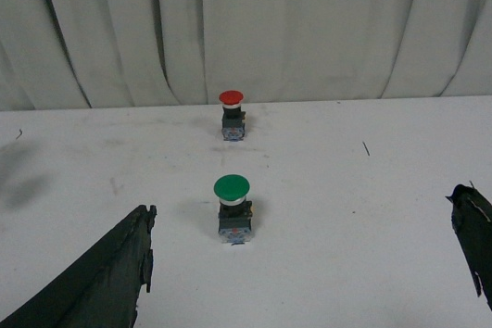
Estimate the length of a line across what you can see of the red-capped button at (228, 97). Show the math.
Real span ≈ 3.8 cm
Edge pixels: (219, 97), (243, 97)
Span in the image = 243 - 219 = 24 px
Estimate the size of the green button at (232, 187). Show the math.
Real span ≈ 3.7 cm
Edge pixels: (214, 187), (248, 187)
Span in the image = 248 - 214 = 34 px
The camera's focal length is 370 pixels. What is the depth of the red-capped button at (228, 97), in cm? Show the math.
Depth = focal length · real span / span in the image = 370 · 3.8 / 24 = 58.6 cm
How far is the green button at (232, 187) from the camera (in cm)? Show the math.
Depth = focal length · real span / span in the image = 370 · 3.7 / 34 = 40.3 cm
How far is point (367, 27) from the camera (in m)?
0.618
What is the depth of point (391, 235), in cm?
42.6
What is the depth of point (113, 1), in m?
0.579
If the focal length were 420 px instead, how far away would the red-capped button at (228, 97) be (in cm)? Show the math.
Depth = focal length · real span / span in the image = 420 · 3.8 / 24 = 66.5 cm
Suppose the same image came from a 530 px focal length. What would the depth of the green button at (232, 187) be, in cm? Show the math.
Depth = focal length · real span / span in the image = 530 · 3.7 / 34 = 57.7 cm
